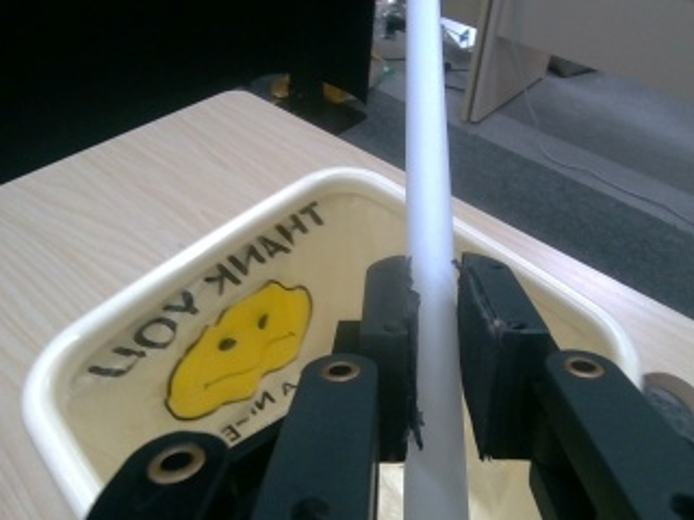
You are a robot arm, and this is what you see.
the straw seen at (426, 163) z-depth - 12.7 cm.
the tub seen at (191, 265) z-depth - 18.6 cm.
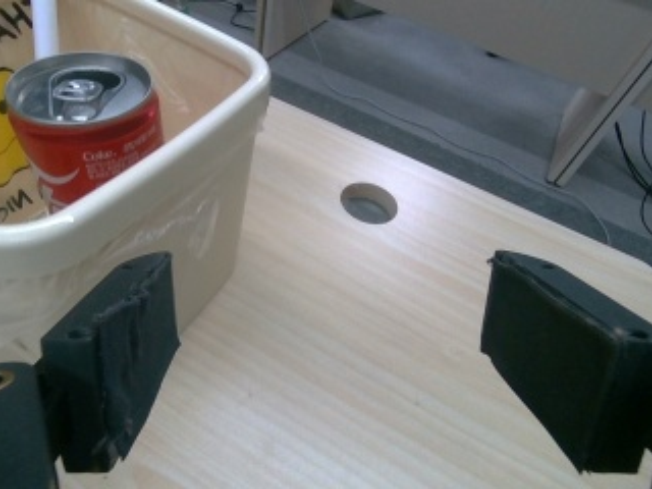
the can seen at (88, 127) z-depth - 15.3 cm.
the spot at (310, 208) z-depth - 36.5 cm.
